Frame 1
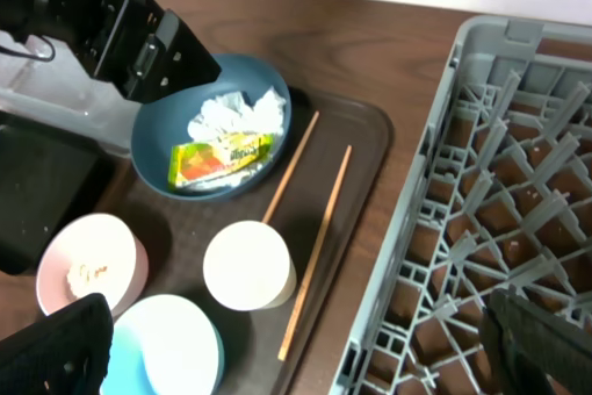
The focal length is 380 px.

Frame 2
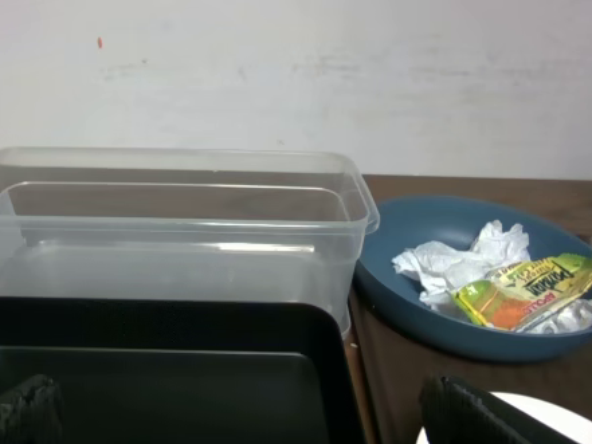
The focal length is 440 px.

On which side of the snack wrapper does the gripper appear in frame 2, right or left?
Left.
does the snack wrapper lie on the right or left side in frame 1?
Left.
